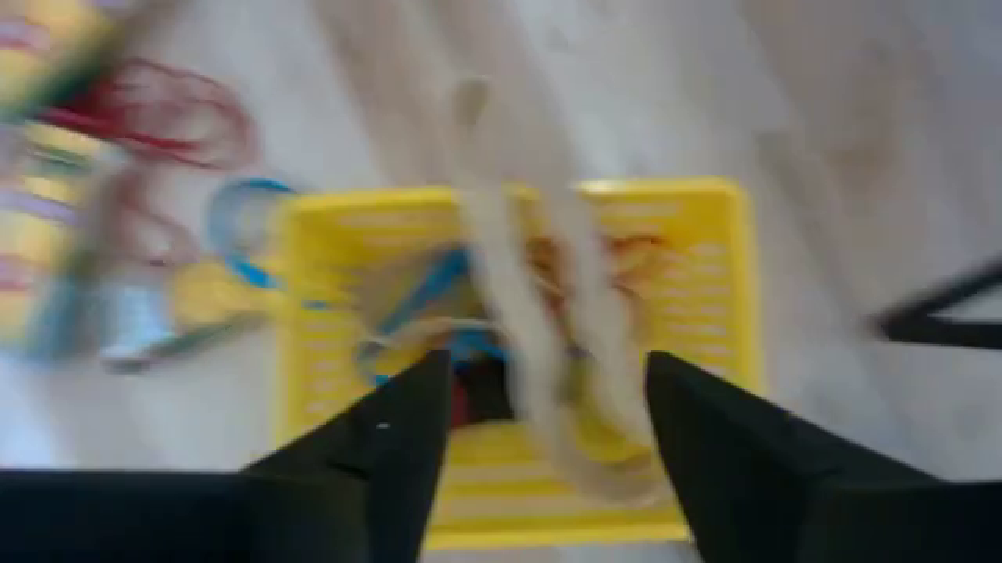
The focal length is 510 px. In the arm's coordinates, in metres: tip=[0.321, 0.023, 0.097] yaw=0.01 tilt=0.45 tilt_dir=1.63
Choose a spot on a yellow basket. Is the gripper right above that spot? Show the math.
Yellow basket: pixel (506, 505)
Spot straight below the gripper: (537, 355)
Gap right in the image ~ -0.009 m
Gap up in the image ~ -0.050 m
Image right, in the arm's axes = (cos(yaw), sin(yaw)) = (cos(0.01), sin(0.01)) = (1.000, 0.010)
Image up, in the arm's axes = (-sin(yaw), cos(yaw)) = (-0.010, 1.000)
Move = gap right * image right + gap up * image up = -0.009 * (1.000, 0.010) + (-0.050) * (-0.010, 1.000) = (-0.008, -0.050) m
Target = tip + move = (0.321, 0.023) + (-0.008, -0.050) = (0.313, -0.027) m
Length of the move = sqrt((-0.008)**2 + (-0.050)**2) = 0.051 m
Lined up (within 0.02 m)? 0.051 >= 0.02, so no
